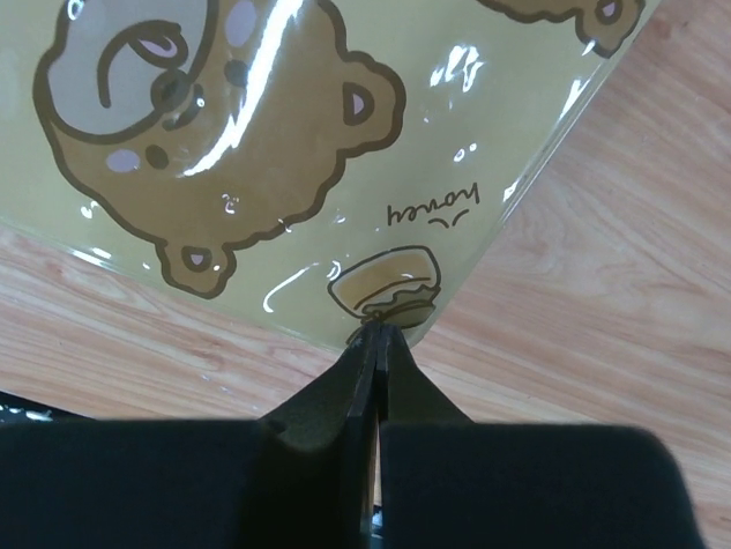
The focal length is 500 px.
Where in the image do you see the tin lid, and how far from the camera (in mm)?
(265, 148), 119 mm

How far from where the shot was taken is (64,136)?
0.122m

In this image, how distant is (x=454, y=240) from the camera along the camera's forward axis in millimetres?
126

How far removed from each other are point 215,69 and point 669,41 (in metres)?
0.155

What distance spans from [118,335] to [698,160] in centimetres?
25.2

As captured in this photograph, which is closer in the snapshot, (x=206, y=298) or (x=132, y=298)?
(x=206, y=298)

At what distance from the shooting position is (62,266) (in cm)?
20.8

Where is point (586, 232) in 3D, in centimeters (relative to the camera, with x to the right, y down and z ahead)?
(9.2, -1.7, 20.0)

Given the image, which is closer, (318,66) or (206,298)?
(318,66)

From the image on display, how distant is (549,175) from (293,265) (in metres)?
0.113

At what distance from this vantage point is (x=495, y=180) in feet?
0.394

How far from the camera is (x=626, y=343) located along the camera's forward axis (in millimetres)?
227

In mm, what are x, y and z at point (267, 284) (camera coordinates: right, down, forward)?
(-26, 3, 135)

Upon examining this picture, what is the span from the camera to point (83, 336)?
0.224 m

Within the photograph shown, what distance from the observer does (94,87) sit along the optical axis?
0.383 ft

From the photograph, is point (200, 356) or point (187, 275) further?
point (200, 356)

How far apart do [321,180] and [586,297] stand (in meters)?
0.148

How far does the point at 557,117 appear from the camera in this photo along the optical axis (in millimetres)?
114
